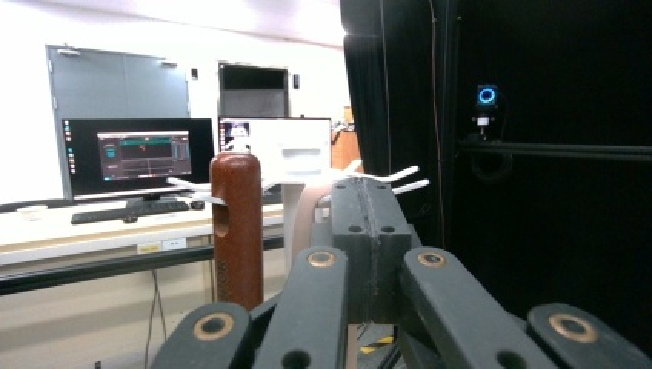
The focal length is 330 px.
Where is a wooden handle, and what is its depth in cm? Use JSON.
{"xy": [234, 165], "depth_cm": 19.7}
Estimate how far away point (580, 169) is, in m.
1.023
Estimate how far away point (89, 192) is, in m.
1.440
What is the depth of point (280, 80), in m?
4.382
